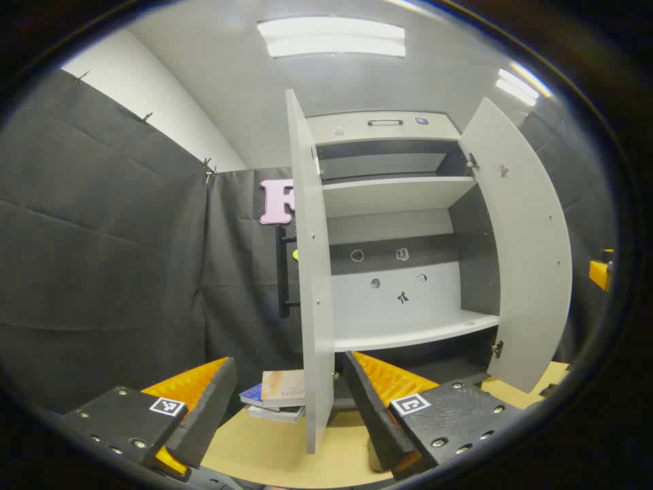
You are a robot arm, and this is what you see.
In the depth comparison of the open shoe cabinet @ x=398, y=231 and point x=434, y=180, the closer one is point x=434, y=180.
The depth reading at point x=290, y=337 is 803 millimetres.
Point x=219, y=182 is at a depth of 1036 millimetres.
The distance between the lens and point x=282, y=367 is 769 millimetres.
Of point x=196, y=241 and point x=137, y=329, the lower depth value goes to point x=137, y=329.
